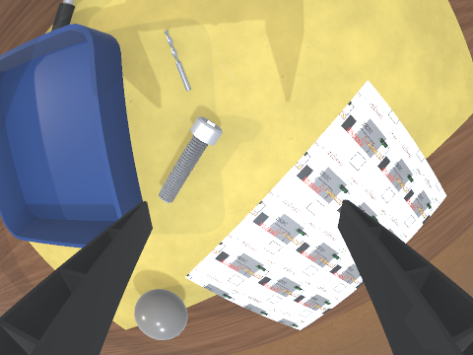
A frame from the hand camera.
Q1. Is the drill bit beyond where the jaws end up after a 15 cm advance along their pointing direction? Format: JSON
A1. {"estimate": false}

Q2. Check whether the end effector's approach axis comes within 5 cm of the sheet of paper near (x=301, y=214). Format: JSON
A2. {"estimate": false}

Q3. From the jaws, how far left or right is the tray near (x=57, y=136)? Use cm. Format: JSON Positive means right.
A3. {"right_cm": -19.8}

